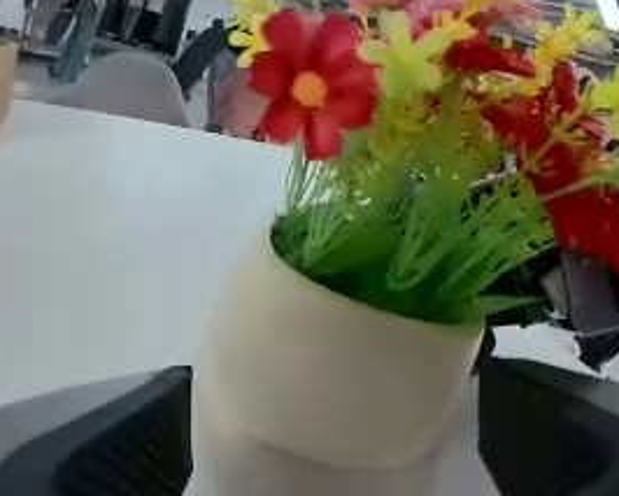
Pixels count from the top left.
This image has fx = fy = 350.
Checking: how far is the surface at 159,103 from my camera right now? (Unit: mm) Roughly is fine. Digits only. -> 1006
The surface at 259,210 and the surface at 531,310: which of them is farther from the lens? -> surface at 259,210
Check: the surface at 603,303 nearer than 81 mm to camera? -> No.
distance from camera to the surface at 38,138? (Unit: mm) Roughly is fine. Digits only. -> 313
